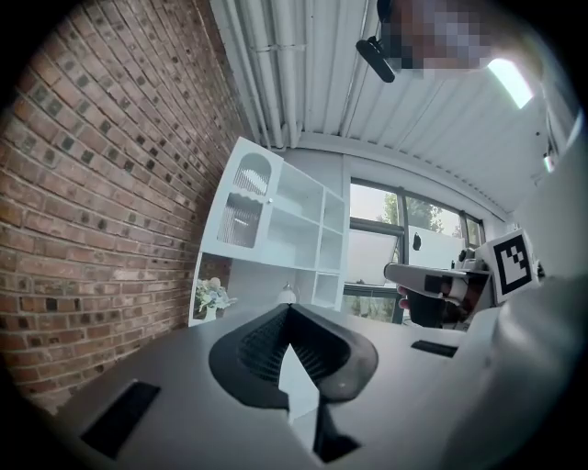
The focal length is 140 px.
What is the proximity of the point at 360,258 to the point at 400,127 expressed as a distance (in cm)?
173.6

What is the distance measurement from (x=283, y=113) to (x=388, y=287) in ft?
8.12

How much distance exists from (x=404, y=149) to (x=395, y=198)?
750 millimetres

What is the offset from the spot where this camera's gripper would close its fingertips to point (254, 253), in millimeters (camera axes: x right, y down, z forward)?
(-197, 45, 556)

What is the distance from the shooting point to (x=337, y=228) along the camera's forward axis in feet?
3.83

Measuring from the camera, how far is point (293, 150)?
5.402ft

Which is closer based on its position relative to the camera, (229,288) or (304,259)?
(304,259)

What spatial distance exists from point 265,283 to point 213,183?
3.180 ft

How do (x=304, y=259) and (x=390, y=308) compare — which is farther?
(x=390, y=308)

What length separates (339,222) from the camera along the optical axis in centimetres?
116.9

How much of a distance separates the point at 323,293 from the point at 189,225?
1109mm

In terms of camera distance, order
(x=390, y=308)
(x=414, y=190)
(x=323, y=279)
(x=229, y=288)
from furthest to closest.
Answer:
(x=414, y=190), (x=390, y=308), (x=229, y=288), (x=323, y=279)

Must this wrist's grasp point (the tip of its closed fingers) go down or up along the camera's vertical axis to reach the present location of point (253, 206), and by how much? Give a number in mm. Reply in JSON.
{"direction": "up", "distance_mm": 199}

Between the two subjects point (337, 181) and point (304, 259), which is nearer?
point (304, 259)

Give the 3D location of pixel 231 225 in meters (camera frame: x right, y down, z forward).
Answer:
(-0.307, -0.042, 0.651)

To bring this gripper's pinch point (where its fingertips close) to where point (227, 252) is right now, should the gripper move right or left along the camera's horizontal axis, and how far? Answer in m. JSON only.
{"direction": "left", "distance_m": 0.308}

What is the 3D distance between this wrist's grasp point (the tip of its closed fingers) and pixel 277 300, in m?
0.84

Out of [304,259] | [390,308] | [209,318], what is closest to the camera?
[209,318]

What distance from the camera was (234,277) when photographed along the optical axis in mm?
1299

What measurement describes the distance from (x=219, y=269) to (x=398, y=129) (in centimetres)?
249.8

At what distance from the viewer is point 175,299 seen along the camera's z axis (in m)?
0.62

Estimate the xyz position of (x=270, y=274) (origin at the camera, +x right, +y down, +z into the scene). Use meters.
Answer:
(-0.216, 0.393, 1.283)

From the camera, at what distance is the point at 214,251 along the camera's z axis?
0.56 metres

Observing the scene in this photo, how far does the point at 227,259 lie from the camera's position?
49.47 inches

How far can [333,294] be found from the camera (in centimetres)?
103.6

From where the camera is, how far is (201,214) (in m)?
0.82

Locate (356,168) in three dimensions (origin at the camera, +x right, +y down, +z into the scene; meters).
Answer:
(0.867, -0.894, 1.689)
